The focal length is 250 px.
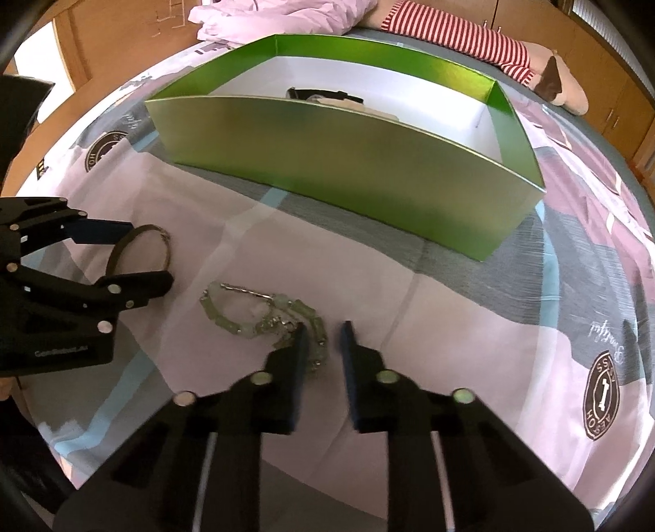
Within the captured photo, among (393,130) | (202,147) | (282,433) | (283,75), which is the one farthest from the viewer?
(283,75)

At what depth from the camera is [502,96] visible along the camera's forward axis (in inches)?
5.86

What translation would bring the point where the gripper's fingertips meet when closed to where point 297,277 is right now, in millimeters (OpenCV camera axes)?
(-15, -30, 10)

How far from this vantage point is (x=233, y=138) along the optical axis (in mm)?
142

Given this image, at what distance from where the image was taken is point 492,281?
137mm

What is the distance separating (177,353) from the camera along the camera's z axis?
0.383 feet

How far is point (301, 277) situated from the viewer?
0.458 feet

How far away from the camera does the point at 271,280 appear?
0.139m

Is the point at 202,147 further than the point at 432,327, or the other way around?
the point at 202,147

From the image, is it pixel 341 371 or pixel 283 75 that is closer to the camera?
pixel 341 371

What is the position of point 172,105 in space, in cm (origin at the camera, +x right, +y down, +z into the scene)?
(-10.6, -11.3, 12.7)

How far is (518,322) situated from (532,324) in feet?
0.035

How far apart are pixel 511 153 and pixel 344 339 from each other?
0.547ft

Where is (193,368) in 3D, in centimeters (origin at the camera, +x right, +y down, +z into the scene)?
(-6.9, 5.5, 11.4)

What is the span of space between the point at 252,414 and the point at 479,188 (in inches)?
5.23

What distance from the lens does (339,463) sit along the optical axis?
93 mm

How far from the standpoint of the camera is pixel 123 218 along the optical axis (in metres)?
0.162

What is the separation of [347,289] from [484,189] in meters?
0.090

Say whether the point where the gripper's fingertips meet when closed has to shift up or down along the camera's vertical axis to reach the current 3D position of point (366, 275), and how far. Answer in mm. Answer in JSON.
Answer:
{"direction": "up", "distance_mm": 31}

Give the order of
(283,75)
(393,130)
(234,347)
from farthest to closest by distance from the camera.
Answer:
(283,75), (234,347), (393,130)

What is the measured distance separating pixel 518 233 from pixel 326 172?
154 mm

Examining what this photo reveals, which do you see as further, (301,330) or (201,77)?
(201,77)

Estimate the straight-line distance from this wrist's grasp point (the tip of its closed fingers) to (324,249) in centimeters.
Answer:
5.0

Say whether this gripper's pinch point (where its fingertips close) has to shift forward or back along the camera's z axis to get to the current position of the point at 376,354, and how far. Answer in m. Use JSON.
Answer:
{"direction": "back", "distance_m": 0.035}

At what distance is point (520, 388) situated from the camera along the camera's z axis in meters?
0.100

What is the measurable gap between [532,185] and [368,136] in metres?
0.084

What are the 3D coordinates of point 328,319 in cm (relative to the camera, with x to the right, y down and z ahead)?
(0.3, 2.7, 12.8)
